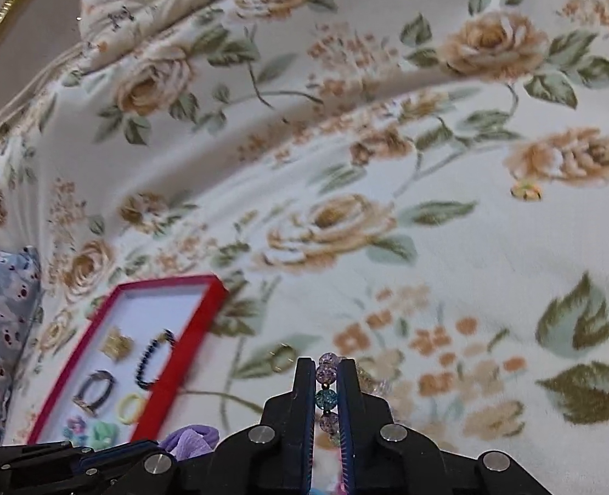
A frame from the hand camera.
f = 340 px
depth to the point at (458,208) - 28.3 centimeters
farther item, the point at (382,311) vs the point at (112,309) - the point at (112,309)
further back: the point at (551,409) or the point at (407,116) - the point at (407,116)
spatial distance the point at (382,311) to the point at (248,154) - 40.8 centimeters
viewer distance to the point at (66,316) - 57.5 centimeters
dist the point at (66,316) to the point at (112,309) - 26.4 centimeters
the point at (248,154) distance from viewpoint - 55.8 centimeters
